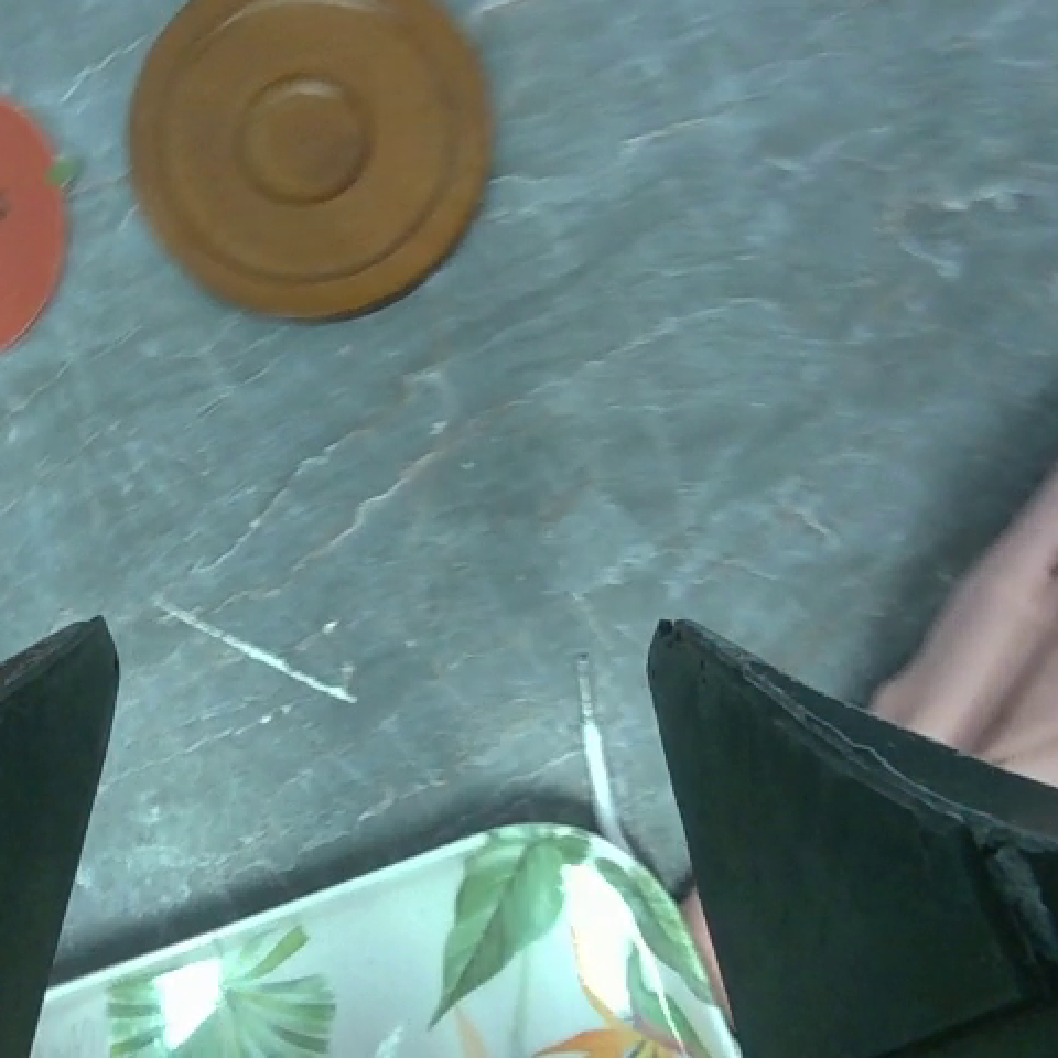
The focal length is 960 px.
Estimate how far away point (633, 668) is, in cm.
28.6
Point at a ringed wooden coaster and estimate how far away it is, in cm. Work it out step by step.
Location: (314, 109)
Edge pixels: (131, 159), (490, 159)
Size in the image = 490 - 131 = 359 px
Actual size ≈ 10.9 cm
Distance = focal length * actual size / size in the image = 960 * 10.9 / 359 = 29.1 cm
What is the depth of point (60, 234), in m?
0.298
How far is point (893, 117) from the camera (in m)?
0.281
